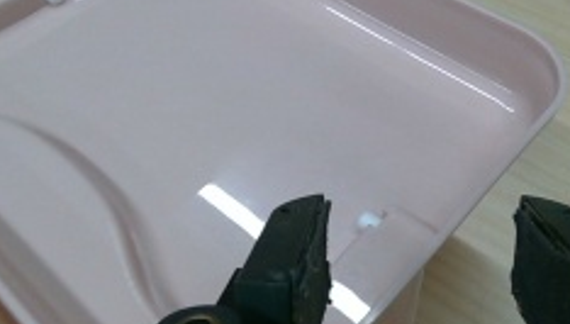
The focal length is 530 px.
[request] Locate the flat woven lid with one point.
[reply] I can't tell, because I don't see any flat woven lid.
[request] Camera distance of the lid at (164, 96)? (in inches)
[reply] roughly 7.9 inches
